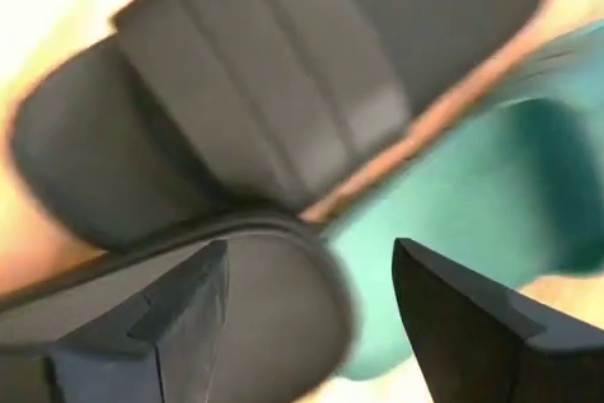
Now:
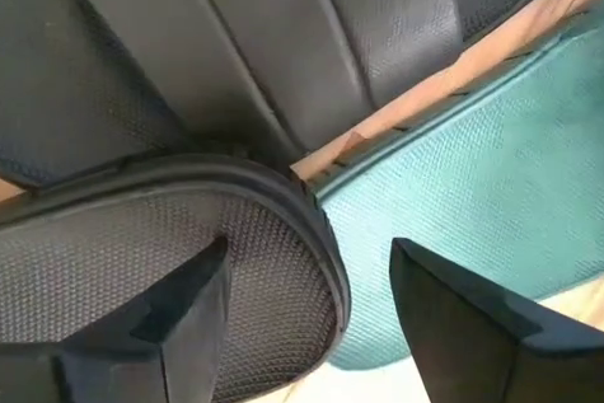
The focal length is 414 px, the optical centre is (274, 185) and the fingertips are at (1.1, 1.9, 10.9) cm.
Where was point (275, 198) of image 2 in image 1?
[295, 237]
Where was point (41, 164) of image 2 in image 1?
[124, 226]
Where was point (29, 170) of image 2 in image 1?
[115, 231]
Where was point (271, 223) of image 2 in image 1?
[293, 256]
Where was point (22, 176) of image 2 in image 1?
[110, 239]
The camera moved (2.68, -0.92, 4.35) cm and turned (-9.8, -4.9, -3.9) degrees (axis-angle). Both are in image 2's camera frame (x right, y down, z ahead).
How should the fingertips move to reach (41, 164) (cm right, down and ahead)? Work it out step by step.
Match in image 1: (124, 226)
Lens distortion: small
Without the rotation = (124, 226) rotated by (9.8, 4.9, 3.9) degrees = (163, 146)
Shift in x = 163 - 41 = 122 px
Pixels from centre = 163 - 274 = -111 px
Depth = (focal length * move right - pixels from centre * move ahead) / shift = (414 * 2.68 - (-111) * 4.35) / 122 = (1109.52 - (-482.85)) / 122 = 1592.37 / 122 = 13.1 cm
Right of the camera = (x - centre x) * depth / focal length = (41 - 274) * 13.1 / 414 = -7.4 cm
Down from the camera = (y - centre y) * depth / focal length = (164 - 185) * 13.1 / 414 = -0.7 cm
From the fingertips = (right, down, depth) - fingertips = (-7.4, -0.7, 13.1) - (1.1, 1.9, 10.9) = (-8.5, -2.6, 2.2) cm
Between the fingers? no
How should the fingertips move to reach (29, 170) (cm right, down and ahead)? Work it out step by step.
Match in image 1: (115, 231)
Lens distortion: small
Without the rotation = (115, 231) rotated by (9.8, 4.9, 3.9) degrees = (154, 150)
Shift in x = 154 - 29 = 125 px
Pixels from centre = 154 - 274 = -120 px
Depth = (focal length * move right - pixels from centre * move ahead) / shift = (414 * 2.68 - (-120) * 4.35) / 125 = (1109.52 - (-522)) / 125 = 1631.52 / 125 = 13.1 cm
Right of the camera = (x - centre x) * depth / focal length = (29 - 274) * 13.1 / 414 = -7.8 cm
Down from the camera = (y - centre y) * depth / focal length = (170 - 185) * 13.1 / 414 = -0.5 cm
From the fingertips = (right, down, depth) - fingertips = (-7.8, -0.5, 13.1) - (1.1, 1.9, 10.9) = (-8.9, -2.4, 2.2) cm
Between the fingers? no
